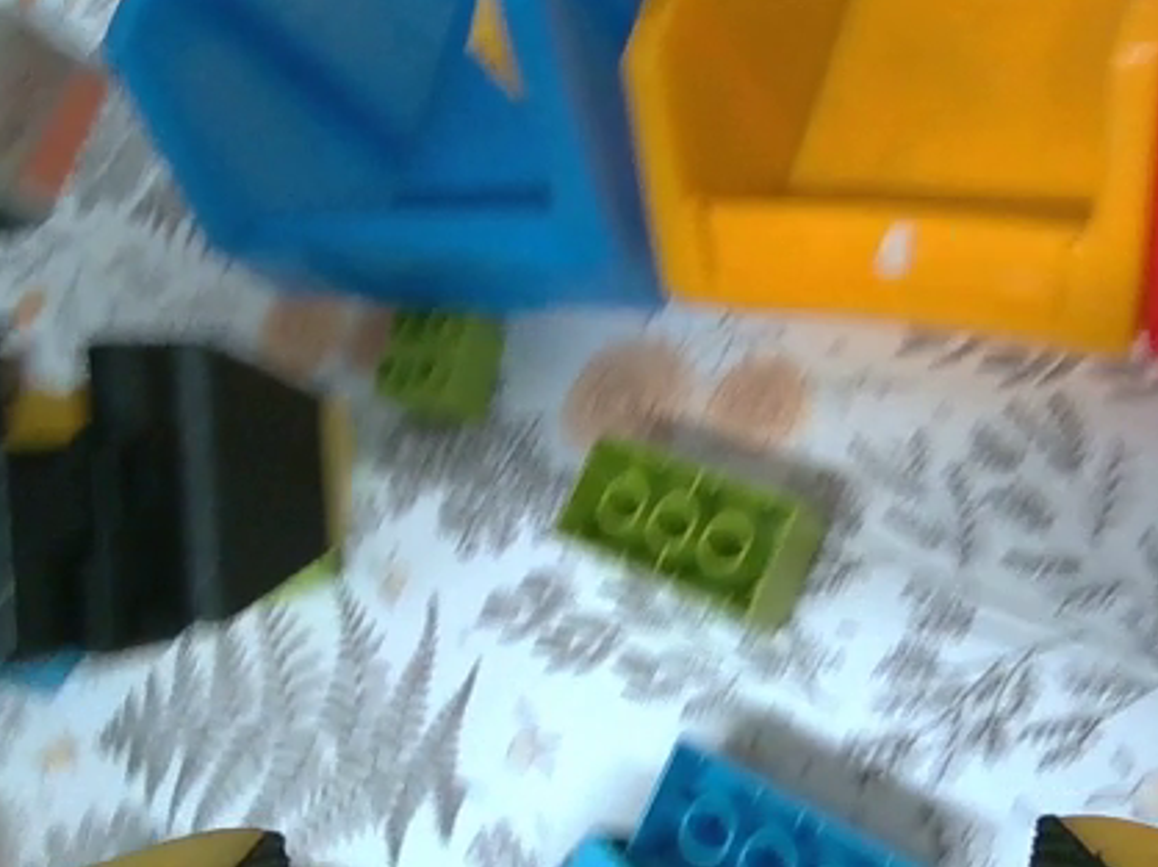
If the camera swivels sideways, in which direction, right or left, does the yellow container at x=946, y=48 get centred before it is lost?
Right

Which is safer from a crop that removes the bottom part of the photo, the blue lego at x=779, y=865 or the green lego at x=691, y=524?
The green lego

